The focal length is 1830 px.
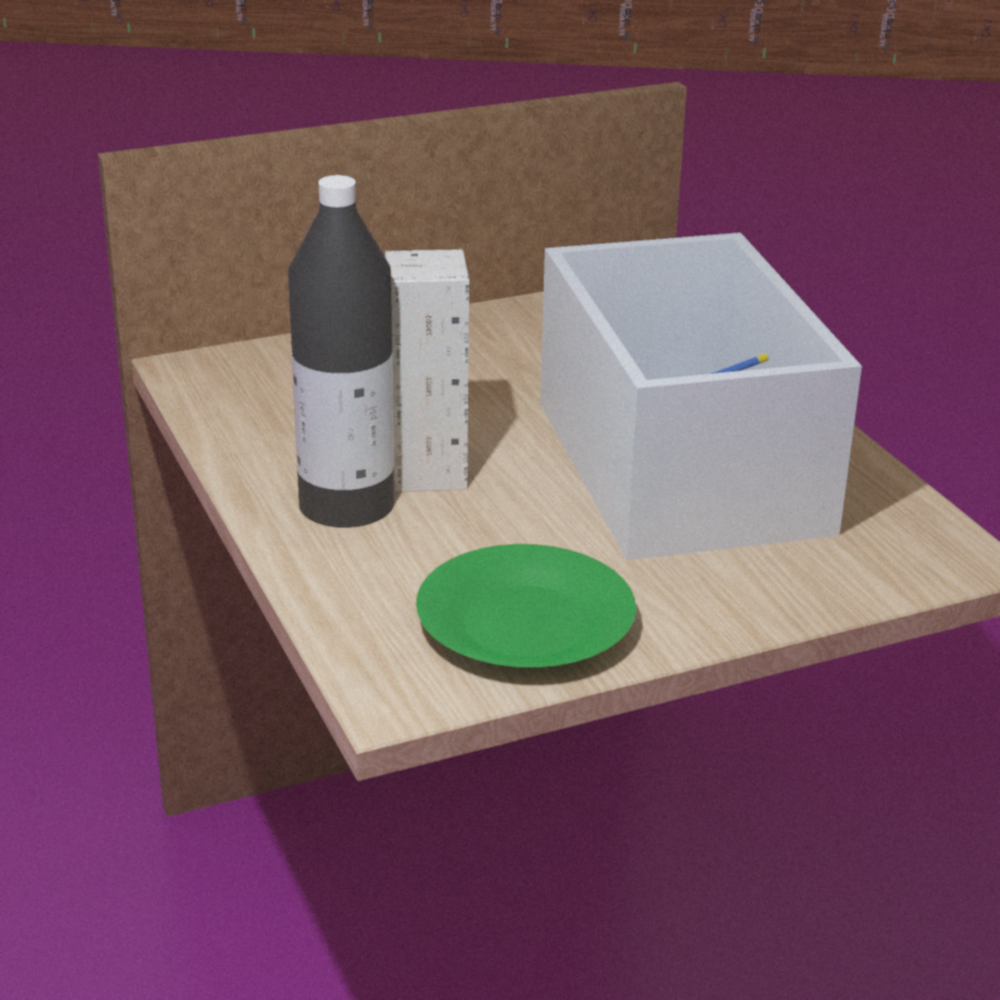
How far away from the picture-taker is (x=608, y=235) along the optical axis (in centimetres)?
209.3

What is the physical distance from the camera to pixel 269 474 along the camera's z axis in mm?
1725

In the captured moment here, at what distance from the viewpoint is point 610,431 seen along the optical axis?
161.3cm

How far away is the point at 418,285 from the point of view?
5.238 ft

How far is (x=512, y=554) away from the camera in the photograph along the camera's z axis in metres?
1.578

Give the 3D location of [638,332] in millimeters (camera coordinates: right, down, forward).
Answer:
(138, -167, 1827)

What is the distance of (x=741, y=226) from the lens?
3909mm

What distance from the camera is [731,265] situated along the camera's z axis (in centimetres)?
181.2

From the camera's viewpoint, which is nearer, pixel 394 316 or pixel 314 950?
pixel 394 316

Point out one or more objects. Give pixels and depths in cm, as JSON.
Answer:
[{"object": "bottle", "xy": [342, 365], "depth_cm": 156.2}]

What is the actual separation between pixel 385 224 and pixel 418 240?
45 millimetres

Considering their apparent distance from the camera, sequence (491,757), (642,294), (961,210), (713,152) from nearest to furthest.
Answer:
(642,294) < (491,757) < (961,210) < (713,152)

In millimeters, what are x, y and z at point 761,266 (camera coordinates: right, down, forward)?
(249, -222, 1741)

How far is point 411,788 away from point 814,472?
0.881 metres

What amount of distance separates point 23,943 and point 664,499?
0.964 meters

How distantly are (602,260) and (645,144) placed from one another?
0.330 m

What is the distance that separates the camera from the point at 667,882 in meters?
2.158
